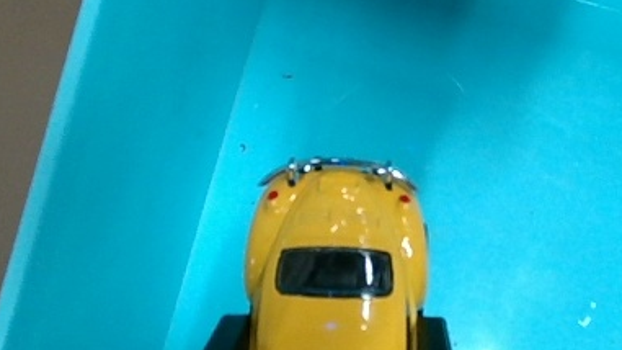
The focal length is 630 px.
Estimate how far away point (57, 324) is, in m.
0.162
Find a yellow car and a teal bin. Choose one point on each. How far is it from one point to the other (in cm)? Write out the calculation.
Yellow car: pixel (335, 277), depth ≈ 14.3 cm
Teal bin: pixel (614, 40), depth ≈ 23.2 cm
Gap in the image plane ≈ 11.7 cm
Depth gap = 23.2 − 14.3 = 8.9 cm
Straight-line distance = √(gap in the image plane² + depth gap²) = √(11.7² + 8.9²) = 14.7 cm
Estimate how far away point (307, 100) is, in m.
0.239
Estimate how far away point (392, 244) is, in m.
0.149
